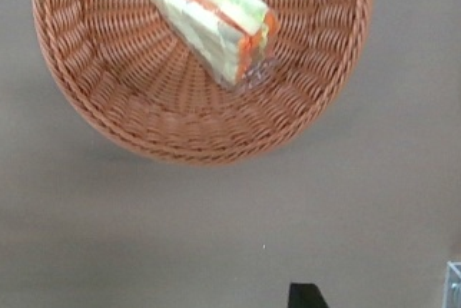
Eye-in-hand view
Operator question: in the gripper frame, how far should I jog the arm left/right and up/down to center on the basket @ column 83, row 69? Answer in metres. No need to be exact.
left: 0.07 metres; up: 0.03 metres
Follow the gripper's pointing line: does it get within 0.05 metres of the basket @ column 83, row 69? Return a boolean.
false
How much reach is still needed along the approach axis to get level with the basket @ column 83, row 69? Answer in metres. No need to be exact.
~0.36 metres
